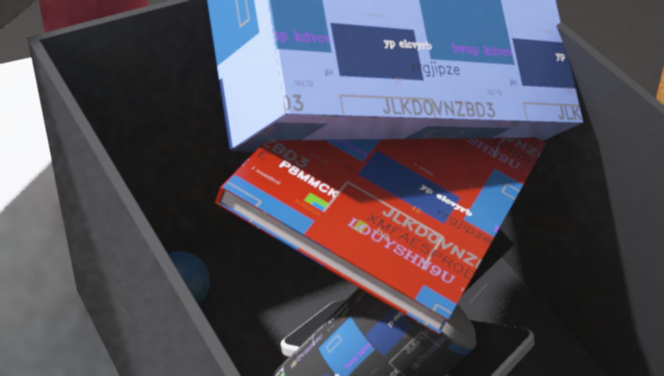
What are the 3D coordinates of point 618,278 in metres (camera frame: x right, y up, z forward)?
(0.183, -0.058, 0.739)

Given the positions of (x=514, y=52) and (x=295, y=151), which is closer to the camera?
(x=295, y=151)

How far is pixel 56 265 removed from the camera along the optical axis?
0.865 m

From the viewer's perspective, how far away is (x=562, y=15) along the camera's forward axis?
2.851 metres

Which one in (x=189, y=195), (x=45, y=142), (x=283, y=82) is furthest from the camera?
(x=45, y=142)

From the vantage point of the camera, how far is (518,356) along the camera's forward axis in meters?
0.664

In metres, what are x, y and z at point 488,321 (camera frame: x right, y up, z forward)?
(0.112, -0.095, 0.821)

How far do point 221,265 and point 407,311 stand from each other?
0.308 meters

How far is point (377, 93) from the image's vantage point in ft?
2.038

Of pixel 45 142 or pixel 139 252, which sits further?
pixel 45 142

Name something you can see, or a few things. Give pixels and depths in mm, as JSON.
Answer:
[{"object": "book", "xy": [387, 209], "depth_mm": 617}]

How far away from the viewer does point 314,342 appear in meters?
0.619

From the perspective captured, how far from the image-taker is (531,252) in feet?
2.719

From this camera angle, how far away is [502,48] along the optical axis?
68.4 cm

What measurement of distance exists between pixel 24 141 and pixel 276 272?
10.64 inches

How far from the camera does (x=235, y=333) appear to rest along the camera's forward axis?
81.1 cm

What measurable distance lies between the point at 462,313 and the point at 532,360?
0.181 m

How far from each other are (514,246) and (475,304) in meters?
0.053
